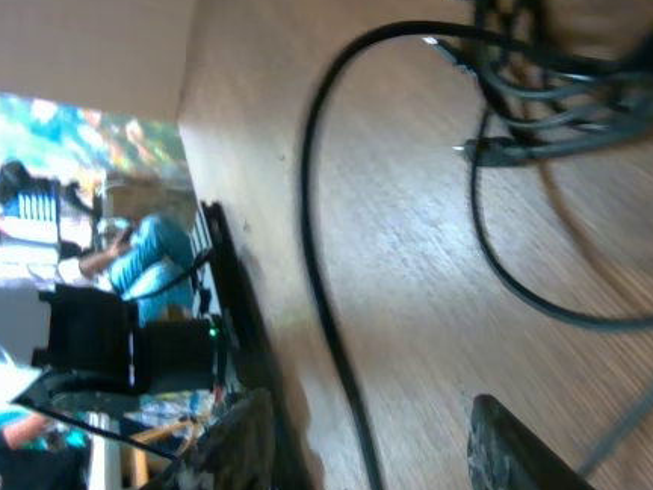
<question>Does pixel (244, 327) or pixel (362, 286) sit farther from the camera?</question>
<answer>pixel (244, 327)</answer>
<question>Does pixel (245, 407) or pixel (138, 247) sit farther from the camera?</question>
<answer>pixel (138, 247)</answer>
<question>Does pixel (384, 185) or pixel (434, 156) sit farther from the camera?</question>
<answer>pixel (384, 185)</answer>
